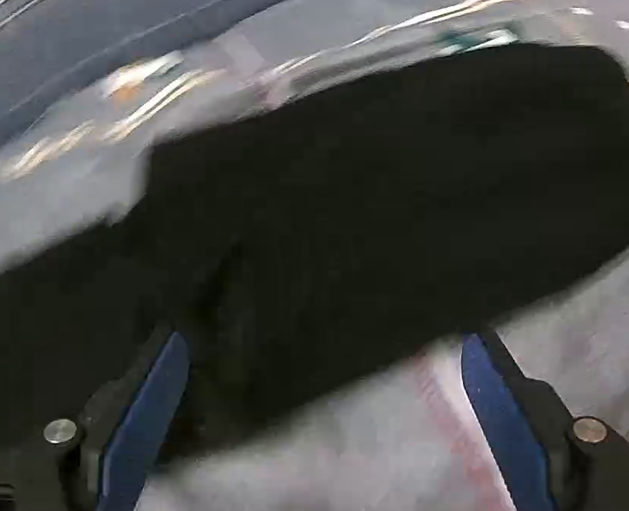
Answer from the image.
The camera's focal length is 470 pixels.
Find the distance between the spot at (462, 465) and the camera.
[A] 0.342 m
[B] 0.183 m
[B] 0.183 m
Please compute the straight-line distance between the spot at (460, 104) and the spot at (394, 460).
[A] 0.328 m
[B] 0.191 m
[B] 0.191 m
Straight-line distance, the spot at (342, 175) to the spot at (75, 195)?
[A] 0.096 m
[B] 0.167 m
[B] 0.167 m
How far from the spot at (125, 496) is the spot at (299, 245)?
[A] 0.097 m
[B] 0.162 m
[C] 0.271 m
[B] 0.162 m
